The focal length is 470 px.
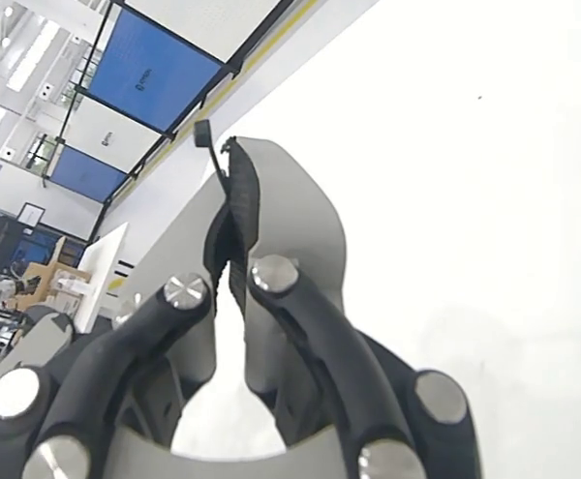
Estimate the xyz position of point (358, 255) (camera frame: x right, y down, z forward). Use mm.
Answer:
(55, 9, 361)

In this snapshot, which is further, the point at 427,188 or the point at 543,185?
the point at 427,188

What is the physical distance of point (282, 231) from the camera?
4.11 inches

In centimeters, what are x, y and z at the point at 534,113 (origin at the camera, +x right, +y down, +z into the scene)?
(14.9, -8.0, 27.6)

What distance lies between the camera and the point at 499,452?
9.03 inches

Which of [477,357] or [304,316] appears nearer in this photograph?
[304,316]

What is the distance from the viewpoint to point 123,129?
4.09 metres

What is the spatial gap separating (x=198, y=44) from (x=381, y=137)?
314.0 cm

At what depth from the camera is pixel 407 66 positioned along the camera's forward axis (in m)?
0.40

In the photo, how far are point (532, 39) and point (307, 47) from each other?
2108 mm

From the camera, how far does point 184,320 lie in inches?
3.33

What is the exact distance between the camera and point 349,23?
77.05 inches

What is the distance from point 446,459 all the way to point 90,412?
5.5cm

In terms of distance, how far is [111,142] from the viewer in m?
4.33

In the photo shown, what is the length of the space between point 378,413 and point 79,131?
483.7 centimetres

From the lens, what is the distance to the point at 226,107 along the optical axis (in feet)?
10.00

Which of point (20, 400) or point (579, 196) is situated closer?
point (20, 400)
